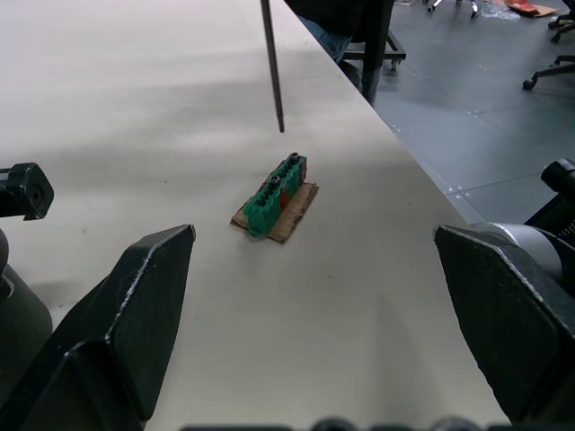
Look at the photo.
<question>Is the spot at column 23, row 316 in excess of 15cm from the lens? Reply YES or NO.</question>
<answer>NO</answer>
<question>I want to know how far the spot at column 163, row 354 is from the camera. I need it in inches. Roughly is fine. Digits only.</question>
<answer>3</answer>
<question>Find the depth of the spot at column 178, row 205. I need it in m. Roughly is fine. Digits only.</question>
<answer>0.17</answer>
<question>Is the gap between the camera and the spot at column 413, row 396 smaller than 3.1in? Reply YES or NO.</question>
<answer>NO</answer>
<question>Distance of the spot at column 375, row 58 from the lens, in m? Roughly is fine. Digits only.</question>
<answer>0.77</answer>
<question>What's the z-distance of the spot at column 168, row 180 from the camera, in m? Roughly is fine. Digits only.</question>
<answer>0.18</answer>
